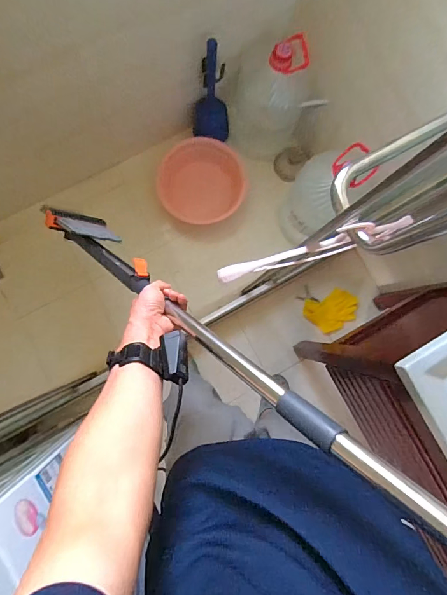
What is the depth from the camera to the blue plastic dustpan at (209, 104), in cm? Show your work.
Edge pixels: (211, 37), (211, 138)
Actual span parallel to the image plane ≈ 34.9 cm
Span in pixels = 138 - 37 = 101 px
Focal length ≈ 360 px
Depth = focal length · actual span / span in pixels = 360 · 34.9 / 101 = 124.4 cm
